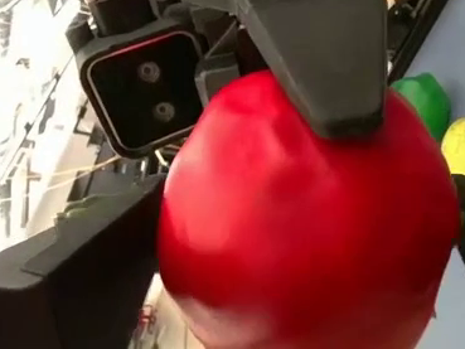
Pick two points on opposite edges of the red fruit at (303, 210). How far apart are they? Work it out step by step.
True span ~ 5.9 cm
Endpoints: (163, 210), (459, 210)
Span in pixels = 459 - 163 = 296 px
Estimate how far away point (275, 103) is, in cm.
8.1
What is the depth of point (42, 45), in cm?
484.8
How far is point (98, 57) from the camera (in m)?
0.151
